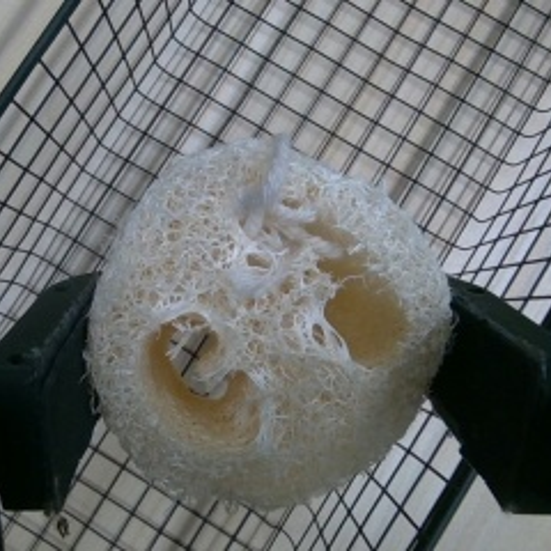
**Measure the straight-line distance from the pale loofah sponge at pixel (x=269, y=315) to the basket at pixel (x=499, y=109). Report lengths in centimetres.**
18.8

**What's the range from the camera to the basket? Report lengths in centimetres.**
20.3

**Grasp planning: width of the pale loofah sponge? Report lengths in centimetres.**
5.4

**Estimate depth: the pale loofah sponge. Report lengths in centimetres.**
6.9

